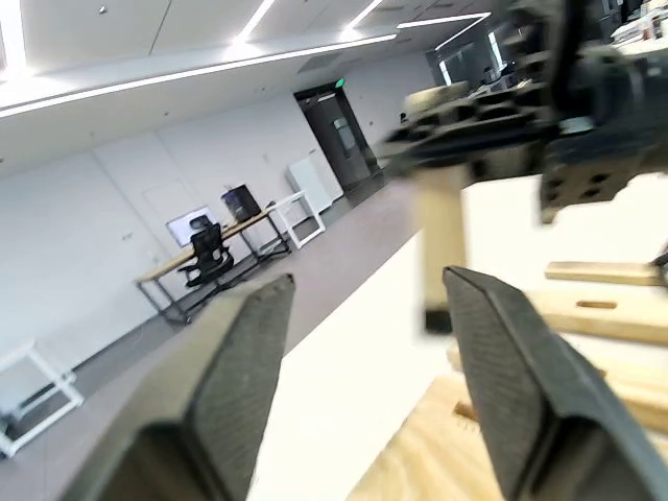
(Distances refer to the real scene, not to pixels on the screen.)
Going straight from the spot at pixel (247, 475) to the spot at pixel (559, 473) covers 0.06 m.
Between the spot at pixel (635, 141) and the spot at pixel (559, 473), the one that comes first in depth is the spot at pixel (559, 473).
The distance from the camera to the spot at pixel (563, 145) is 0.14 m.
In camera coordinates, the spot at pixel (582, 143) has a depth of 0.14 m.
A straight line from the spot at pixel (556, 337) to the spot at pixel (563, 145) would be 0.12 m long.
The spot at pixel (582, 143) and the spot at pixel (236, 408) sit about 0.17 m from each other.
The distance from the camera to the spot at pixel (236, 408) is 0.07 m.
